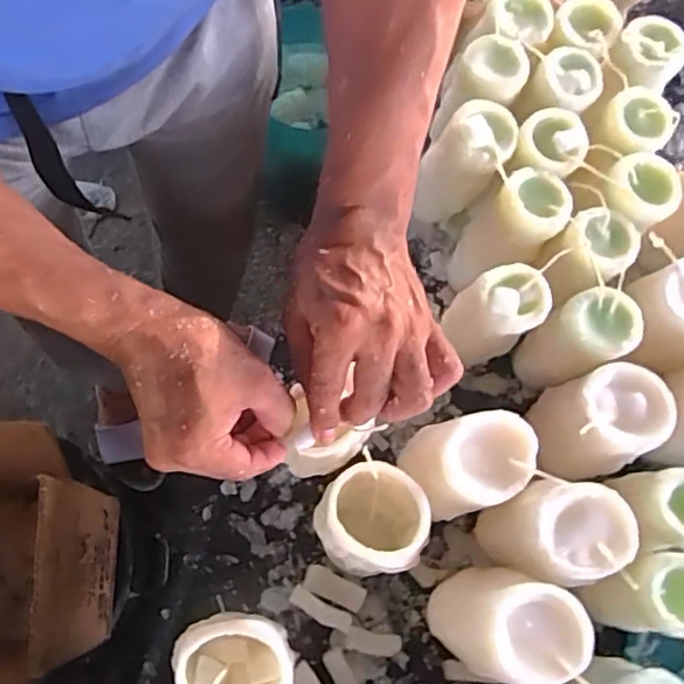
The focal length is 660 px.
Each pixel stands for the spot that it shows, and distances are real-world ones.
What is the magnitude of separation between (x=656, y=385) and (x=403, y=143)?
234 mm

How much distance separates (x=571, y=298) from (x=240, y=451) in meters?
0.26

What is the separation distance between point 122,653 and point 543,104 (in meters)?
1.00

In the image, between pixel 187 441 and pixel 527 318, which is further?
pixel 527 318

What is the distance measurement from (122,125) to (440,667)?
0.49 metres

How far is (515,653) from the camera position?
0.40 metres

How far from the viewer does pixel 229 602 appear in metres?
0.47

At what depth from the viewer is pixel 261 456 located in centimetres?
40.0

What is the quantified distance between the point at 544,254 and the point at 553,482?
0.580 feet

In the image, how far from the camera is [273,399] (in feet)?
1.28

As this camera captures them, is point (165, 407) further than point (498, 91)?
No

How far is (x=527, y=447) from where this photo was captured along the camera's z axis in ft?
1.45

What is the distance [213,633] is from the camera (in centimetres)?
38.6

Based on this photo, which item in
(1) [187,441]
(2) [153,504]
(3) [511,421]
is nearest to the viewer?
(1) [187,441]

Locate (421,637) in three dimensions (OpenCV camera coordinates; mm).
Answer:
(60, 227, 491)

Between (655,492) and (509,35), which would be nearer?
(655,492)

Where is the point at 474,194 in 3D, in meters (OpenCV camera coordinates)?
(0.102, -0.115, 0.563)

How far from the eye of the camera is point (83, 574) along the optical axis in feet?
2.08

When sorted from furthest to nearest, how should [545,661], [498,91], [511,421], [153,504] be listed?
1. [153,504]
2. [498,91]
3. [511,421]
4. [545,661]

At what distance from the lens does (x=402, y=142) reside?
1.313 feet

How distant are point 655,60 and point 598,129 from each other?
75mm

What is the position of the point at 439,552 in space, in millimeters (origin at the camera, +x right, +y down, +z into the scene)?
(74, 167, 515)

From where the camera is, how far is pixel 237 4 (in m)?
0.53
